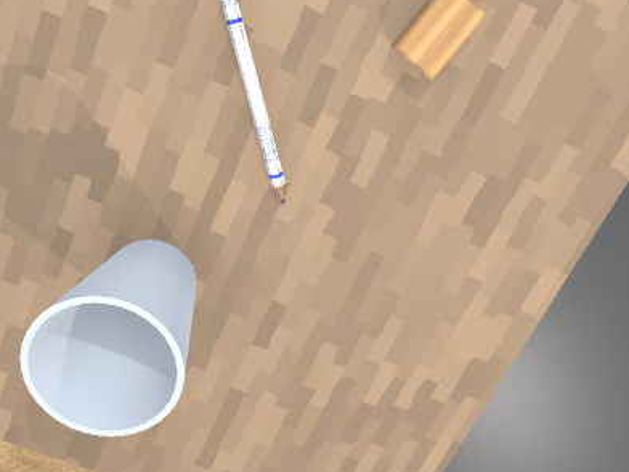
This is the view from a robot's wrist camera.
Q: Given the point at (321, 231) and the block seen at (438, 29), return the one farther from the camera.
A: the point at (321, 231)
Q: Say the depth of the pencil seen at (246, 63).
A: 0.318 meters
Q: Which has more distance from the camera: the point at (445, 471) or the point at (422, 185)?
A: the point at (445, 471)
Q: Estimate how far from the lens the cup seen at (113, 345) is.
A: 0.337 meters
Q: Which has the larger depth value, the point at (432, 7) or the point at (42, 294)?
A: the point at (42, 294)
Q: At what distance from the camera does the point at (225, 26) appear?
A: 0.319 meters
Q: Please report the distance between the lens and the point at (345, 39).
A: 0.320 meters
